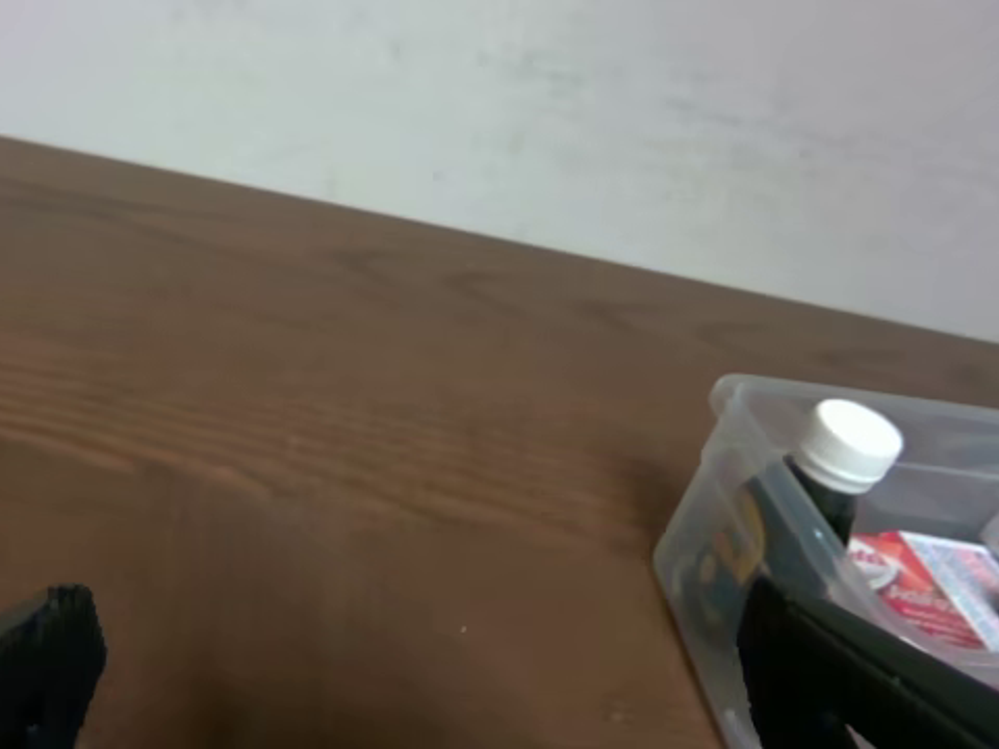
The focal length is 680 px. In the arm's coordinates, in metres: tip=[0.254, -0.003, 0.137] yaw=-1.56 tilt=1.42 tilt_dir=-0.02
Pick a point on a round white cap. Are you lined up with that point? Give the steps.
Round white cap: pixel (850, 446)
Going straight down, the gripper lands: below the image
Error right in the image ≈ 0.169 m
Error up in the image ≈ 0.120 m
Image right, in the arm's axes = (cos(yaw), sin(yaw)) = (cos(-1.56), sin(-1.56)) = (0.011, -1.000)
Image up, in the arm's axes = (-sin(yaw), cos(yaw)) = (1.000, 0.011)
Move = error right * image right + error up * image up = 0.169 * (0.011, -1.000) + 0.120 * (1.000, 0.011) = (0.122, -0.168) m
Goal = tip + move = (0.254, -0.003) + (0.122, -0.168) = (0.376, -0.171) m
Distance to move = sqrt(0.122^2 + (-0.168)^2) = 0.208 m
Lined up (within 0.02 m)? 0.208 >= 0.02, so no
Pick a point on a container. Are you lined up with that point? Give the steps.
Container: pixel (979, 465)
Going straight down, the gripper lands: below the image
Error right in the image ≈ 0.304 m
Error up in the image ≈ 0.184 m
Image right, in the arm's axes = (cos(yaw), sin(yaw)) = (cos(-1.56), sin(-1.56)) = (0.011, -1.000)
Image up, in the arm's axes = (-sin(yaw), cos(yaw)) = (1.000, 0.011)
Move = error right * image right + error up * image up = 0.304 * (0.011, -1.000) + 0.184 * (1.000, 0.011) = (0.187, -0.302) m
Goal = tip + move = (0.254, -0.003) + (0.187, -0.302) = (0.441, -0.305) m
Distance to move = sqrt(0.187^2 + (-0.302)^2) = 0.355 m
Lined up (within 0.02 m)? 0.355 >= 0.02, so no
